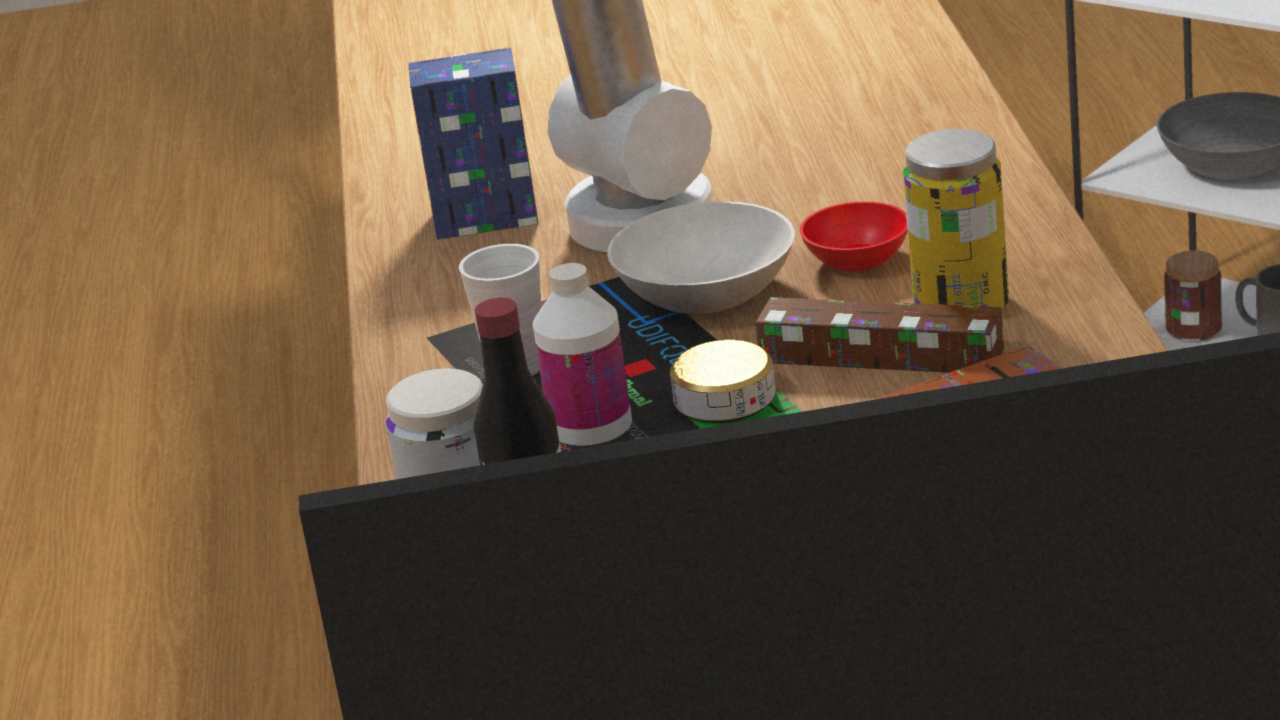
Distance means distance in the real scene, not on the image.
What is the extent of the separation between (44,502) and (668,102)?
4.974ft

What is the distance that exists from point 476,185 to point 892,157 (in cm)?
40.8

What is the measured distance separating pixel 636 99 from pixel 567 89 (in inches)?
3.48

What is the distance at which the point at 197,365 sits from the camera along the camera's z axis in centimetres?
391.7

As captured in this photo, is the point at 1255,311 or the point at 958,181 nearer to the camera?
the point at 958,181

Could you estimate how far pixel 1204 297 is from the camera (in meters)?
3.563

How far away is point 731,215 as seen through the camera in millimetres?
2416

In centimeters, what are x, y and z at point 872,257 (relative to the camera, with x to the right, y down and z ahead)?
(20.6, -9.1, 234.8)

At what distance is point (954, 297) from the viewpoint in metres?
2.247

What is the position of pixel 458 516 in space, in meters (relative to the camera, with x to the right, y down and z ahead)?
(-0.116, 0.100, 1.692)

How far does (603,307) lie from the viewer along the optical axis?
2.131m

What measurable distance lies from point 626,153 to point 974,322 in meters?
0.397

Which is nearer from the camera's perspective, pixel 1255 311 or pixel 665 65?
pixel 665 65

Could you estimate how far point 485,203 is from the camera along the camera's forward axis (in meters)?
2.534

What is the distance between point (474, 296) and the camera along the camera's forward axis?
7.341ft

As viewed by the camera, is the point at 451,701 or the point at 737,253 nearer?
the point at 451,701

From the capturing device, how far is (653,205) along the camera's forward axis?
8.108 feet
